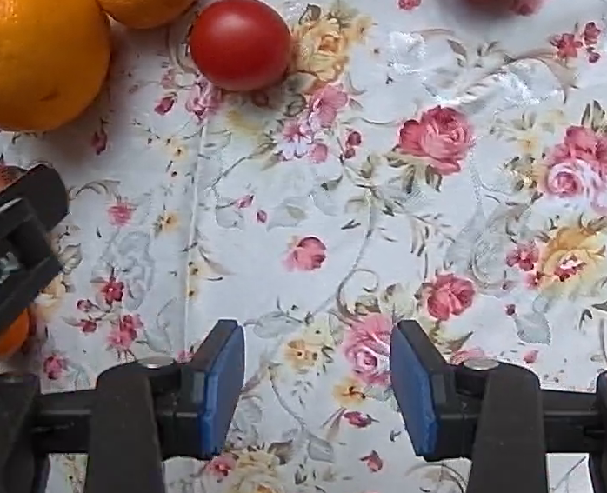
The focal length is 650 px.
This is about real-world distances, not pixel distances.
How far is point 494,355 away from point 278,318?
0.081 meters

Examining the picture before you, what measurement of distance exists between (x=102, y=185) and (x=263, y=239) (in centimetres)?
7.5

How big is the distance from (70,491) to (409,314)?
0.176m

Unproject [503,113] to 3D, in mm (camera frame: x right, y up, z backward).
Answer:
(68, 45, -211)

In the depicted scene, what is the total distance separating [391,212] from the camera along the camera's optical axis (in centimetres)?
22.6

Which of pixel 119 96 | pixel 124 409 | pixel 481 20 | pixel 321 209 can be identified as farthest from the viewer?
pixel 119 96

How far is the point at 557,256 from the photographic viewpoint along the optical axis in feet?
0.693

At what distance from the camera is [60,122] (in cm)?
23.7

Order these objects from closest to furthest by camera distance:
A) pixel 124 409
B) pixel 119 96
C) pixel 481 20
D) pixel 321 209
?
pixel 124 409 → pixel 481 20 → pixel 321 209 → pixel 119 96

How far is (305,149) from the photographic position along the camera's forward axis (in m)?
0.233

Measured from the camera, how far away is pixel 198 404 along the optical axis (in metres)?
0.097

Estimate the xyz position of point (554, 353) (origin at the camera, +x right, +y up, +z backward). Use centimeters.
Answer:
(8.8, -3.9, -21.5)

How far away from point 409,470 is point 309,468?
0.039 m

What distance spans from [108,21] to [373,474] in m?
0.204

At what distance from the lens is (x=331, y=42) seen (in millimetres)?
226

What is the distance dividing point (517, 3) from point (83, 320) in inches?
8.51

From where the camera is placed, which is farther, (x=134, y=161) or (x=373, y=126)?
(x=134, y=161)

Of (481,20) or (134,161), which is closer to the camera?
(481,20)

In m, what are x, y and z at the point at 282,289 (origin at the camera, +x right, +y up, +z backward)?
(-0.008, -0.016, -0.242)

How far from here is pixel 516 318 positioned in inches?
8.57

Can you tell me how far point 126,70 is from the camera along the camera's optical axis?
0.829 feet

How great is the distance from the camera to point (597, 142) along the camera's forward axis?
7.96 inches

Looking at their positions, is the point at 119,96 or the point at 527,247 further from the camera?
the point at 119,96
